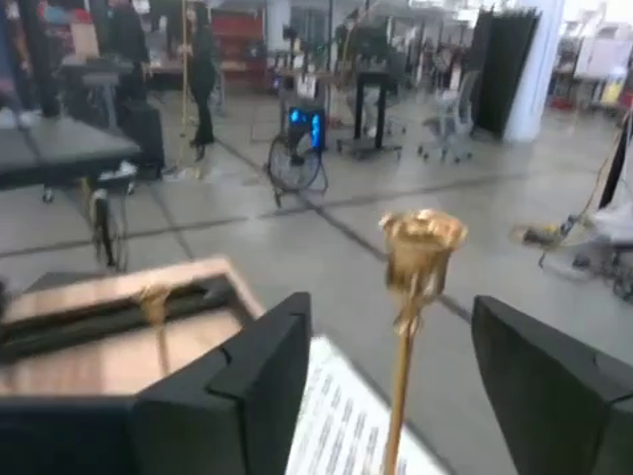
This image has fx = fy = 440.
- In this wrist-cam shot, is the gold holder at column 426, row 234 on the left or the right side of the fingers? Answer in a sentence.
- Pretty sure it's right.
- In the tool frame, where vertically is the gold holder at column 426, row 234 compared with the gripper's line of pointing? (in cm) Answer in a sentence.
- Nudge it 0.3 centimeters up.
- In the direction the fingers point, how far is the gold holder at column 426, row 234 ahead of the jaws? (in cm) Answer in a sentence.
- The gold holder at column 426, row 234 is 4.9 centimeters ahead.
